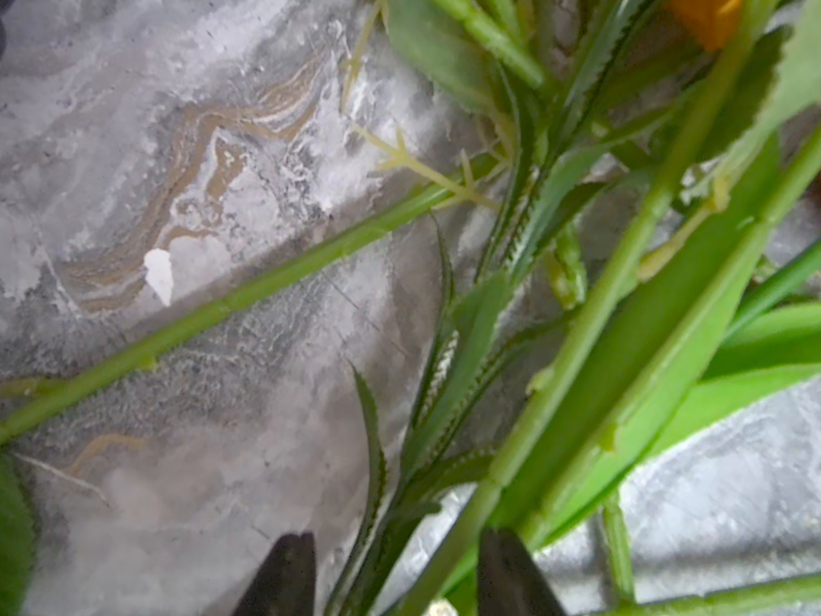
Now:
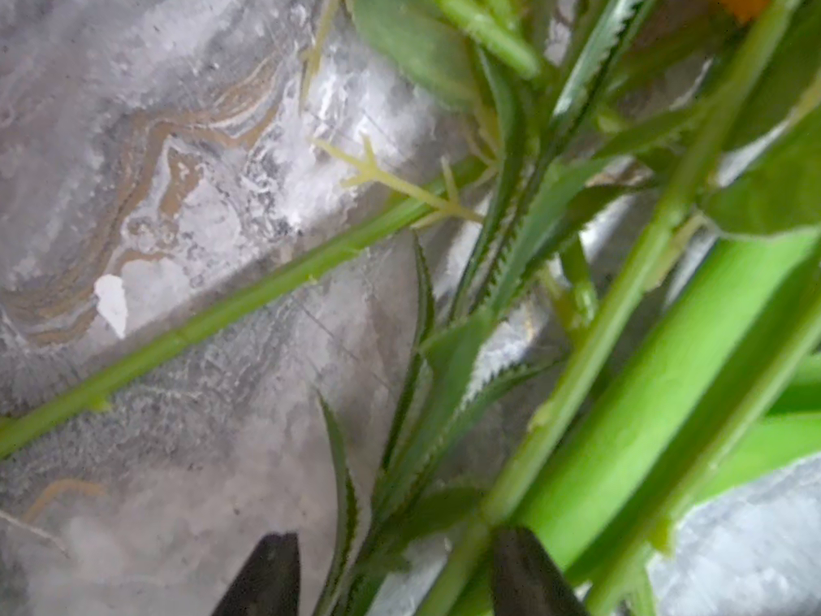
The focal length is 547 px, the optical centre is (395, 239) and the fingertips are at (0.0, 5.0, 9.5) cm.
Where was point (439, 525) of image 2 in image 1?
[456, 480]
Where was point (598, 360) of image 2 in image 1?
[592, 336]
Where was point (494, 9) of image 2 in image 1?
[509, 29]
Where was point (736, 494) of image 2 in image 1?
[694, 448]
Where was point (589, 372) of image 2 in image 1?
[585, 346]
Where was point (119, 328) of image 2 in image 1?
[165, 297]
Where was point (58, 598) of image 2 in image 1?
[98, 544]
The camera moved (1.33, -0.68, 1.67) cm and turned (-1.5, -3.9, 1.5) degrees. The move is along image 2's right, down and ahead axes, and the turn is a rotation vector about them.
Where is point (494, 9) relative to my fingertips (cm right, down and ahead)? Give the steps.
Match in image 1: (509, 29)
Lens distortion: small
Corrected for the turn = (509, 29) rotated by (1.5, 3.9, -1.5) degrees = (544, 5)
Disparity in x = 544 - 494 = 50 px
Pixels from centre = 544 - 395 = 149 px
Depth = (focal length * move right - pixels from centre * move ahead) / disparity = (547 * 1.33 - 149 * 1.67) / 50 = (727.51 - 248.83) / 50 = 478.68 / 50 = 9.6 cm
Right of the camera ~ 1.7 cm
Down from the camera ~ -3.8 cm
Offset = (right, down, depth) - fingertips = (1.7, -3.8, 9.6) - (0.0, 5.0, 9.5) = (1.7, -8.8, 0.1) cm
Between the fingers? no
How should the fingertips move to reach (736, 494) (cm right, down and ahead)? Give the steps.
Match in image 1: (694, 448)
Lens distortion: small
Corrected for the turn = (694, 448) rotated by (1.5, 3.9, -1.5) degrees = (747, 431)
Disparity in y = 431 - 494 = -63 px
Pixels from centre = 431 - 239 = 192 px
Depth = (focal length * move down - pixels from centre * move ahead) / disparity = (547 * (-0.68) - 192 * 1.67) / (-63) = (-371.96 - 320.64) / (-63) = -692.6 / (-63) = 11.0 cm
Right of the camera ~ 6.9 cm
Down from the camera ~ 4.8 cm
Offset = (right, down, depth) - fingertips = (6.9, 4.8, 11.0) - (0.0, 5.0, 9.5) = (6.9, -0.2, 1.5) cm
Between the fingers? no
